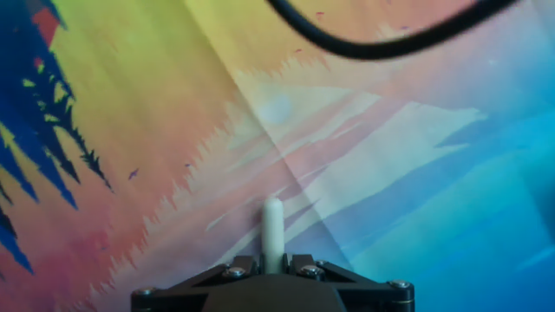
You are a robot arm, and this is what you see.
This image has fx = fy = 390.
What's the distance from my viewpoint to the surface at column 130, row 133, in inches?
9.9 in
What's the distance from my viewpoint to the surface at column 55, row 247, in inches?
9.8 in
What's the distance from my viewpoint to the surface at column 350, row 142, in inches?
10.7 in
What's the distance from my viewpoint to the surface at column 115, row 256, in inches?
10.0 in
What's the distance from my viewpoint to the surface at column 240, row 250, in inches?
10.4 in
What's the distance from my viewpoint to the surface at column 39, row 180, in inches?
9.7 in
